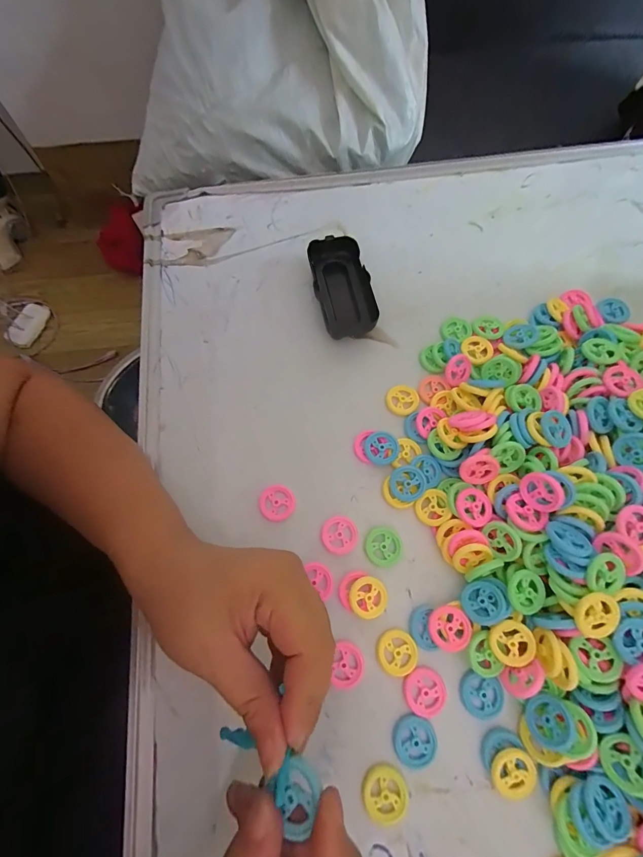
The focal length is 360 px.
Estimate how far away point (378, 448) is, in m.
0.312
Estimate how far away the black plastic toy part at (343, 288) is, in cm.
36.6
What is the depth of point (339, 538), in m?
0.296
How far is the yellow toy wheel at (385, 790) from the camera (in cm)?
24.2
